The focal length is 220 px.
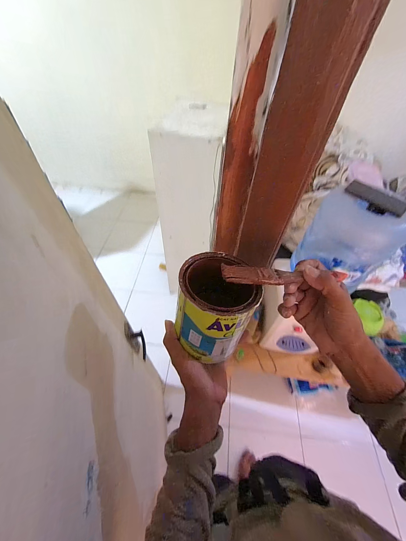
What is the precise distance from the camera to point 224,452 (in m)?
1.25

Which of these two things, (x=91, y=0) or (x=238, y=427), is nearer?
(x=238, y=427)

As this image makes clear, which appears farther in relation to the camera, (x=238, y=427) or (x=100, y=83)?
(x=100, y=83)

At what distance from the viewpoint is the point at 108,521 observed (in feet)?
1.07

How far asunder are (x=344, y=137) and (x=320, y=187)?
0.92 metres

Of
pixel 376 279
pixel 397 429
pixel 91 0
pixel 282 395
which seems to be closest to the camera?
pixel 397 429

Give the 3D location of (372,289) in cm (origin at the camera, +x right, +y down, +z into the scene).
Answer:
(96.4, 10.9, 126.1)

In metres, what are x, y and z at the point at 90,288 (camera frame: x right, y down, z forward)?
(-0.206, 0.033, 0.404)

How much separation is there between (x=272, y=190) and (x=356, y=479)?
5.481 feet

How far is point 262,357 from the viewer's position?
47.53 inches

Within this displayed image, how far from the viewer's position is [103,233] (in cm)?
218.7

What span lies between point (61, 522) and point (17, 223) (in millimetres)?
307

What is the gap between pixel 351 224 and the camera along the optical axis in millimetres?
690

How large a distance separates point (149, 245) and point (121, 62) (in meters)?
1.67

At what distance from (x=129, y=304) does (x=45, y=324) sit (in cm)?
161.1

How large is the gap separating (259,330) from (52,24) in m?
2.71

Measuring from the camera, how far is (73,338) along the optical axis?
0.31 meters

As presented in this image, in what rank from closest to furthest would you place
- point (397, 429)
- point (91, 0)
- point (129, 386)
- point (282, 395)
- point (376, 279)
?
point (397, 429), point (129, 386), point (376, 279), point (282, 395), point (91, 0)

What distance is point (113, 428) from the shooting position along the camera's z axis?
1.322 feet

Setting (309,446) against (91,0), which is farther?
(91,0)

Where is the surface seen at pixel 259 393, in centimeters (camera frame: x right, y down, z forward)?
(34.7, 75.8, 136.7)

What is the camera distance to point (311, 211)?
3.454ft

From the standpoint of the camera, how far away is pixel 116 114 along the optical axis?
225.4 cm
